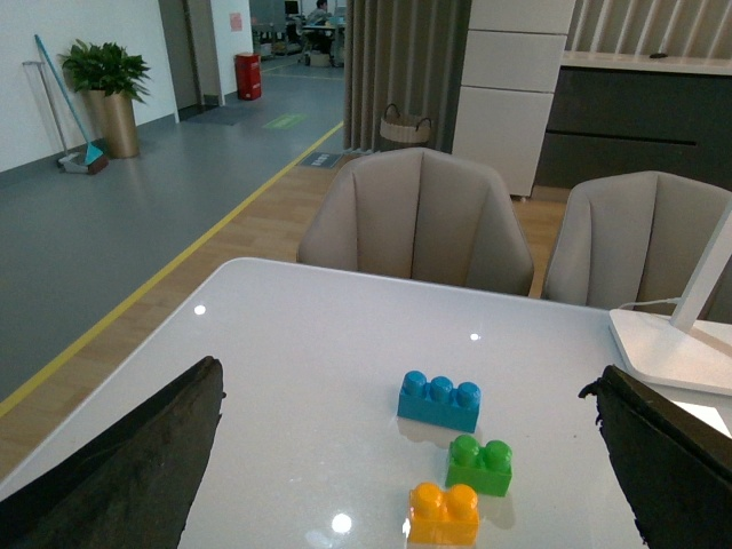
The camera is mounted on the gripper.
For this image, determine the depth of the blue brick at (436, 403).
1: 0.539 m
2: 0.785 m
=> 1: 0.539 m
Along whichever side is longest, how long is the blue brick at (436, 403)?
1: 0.181 m
2: 0.094 m
=> 2: 0.094 m
